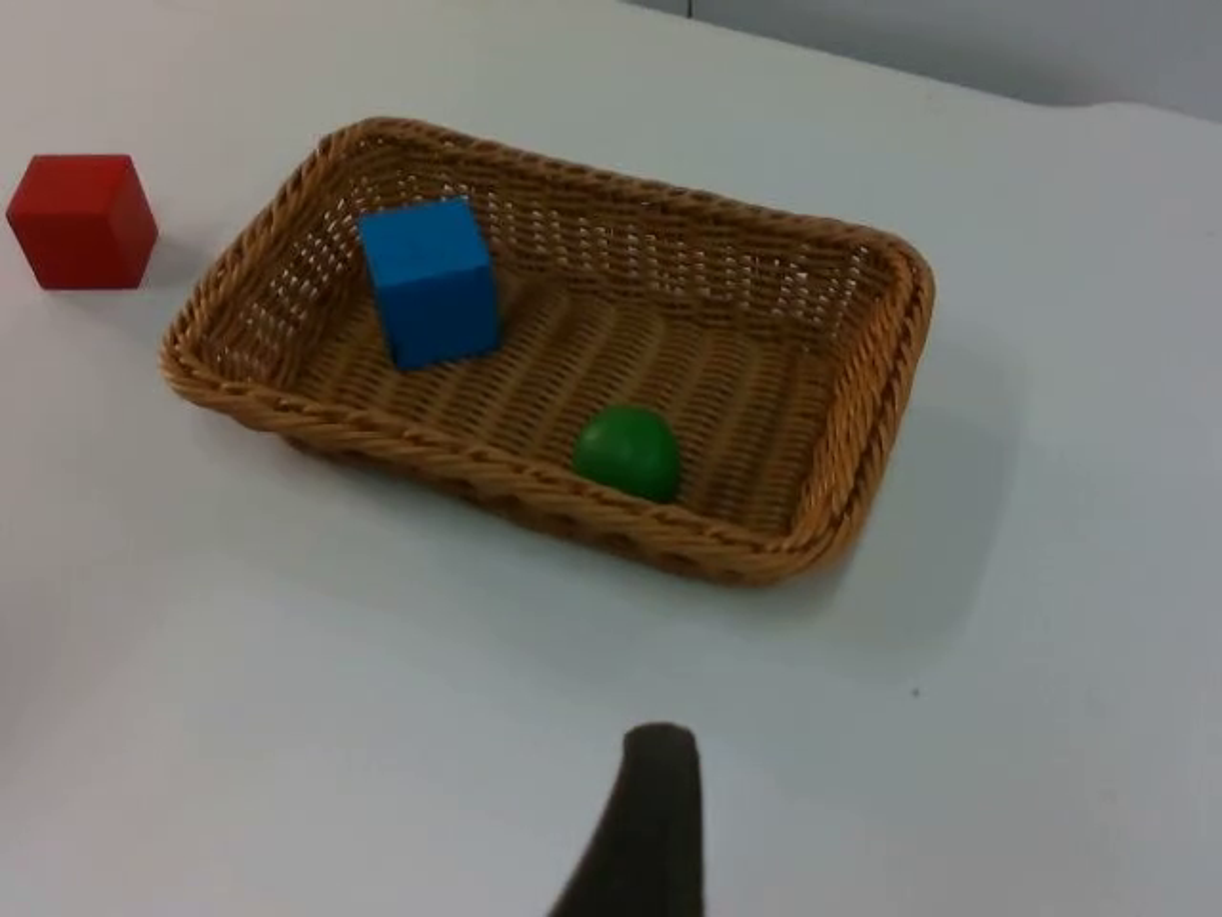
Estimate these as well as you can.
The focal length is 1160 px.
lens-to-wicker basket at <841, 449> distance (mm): 458
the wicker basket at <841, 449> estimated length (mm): 299
